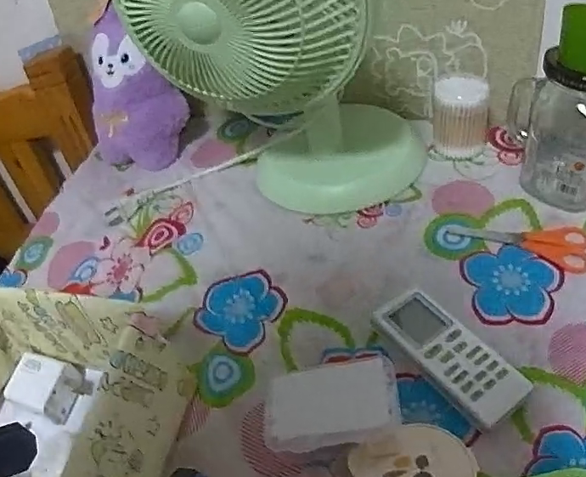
### What is the depth value of the surface at (x=25, y=242)?
56.9 cm.

### I want to know how far the surface at (x=129, y=88) is from the surface at (x=585, y=253).
48.9 cm.

### please estimate depth for the surface at (x=248, y=316)
41.7 cm.

### need distance the surface at (x=248, y=316) to the surface at (x=25, y=242)
33.0 cm.

### the depth at the surface at (x=129, y=88)?
54.7 cm.

### i need the depth for the surface at (x=585, y=253)
39.3 cm.

### Give the depth of the surface at (x=329, y=349) relative to the camera.
37.7 cm.

### Okay, the surface at (x=113, y=270) versus the surface at (x=402, y=356): which one's closer to the camera?
The surface at (x=402, y=356).

